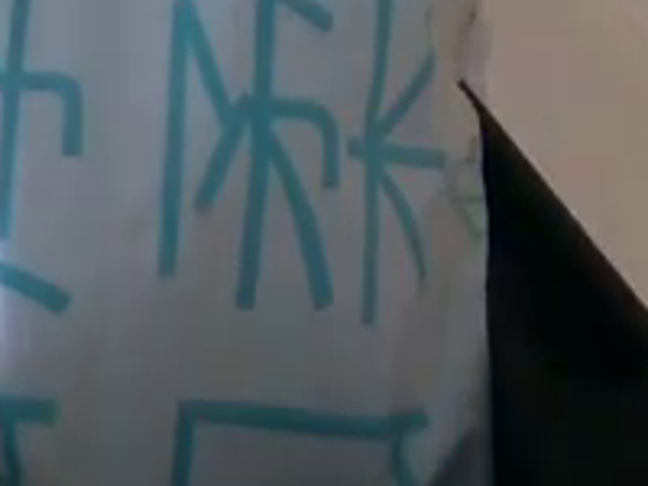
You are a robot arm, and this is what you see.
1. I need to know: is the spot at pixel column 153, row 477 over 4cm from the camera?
yes
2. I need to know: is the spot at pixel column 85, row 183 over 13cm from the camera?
no
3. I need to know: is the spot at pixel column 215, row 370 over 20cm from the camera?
no
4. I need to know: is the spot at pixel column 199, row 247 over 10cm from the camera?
no
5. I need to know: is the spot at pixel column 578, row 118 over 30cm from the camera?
yes
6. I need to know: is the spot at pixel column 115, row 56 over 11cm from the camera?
no
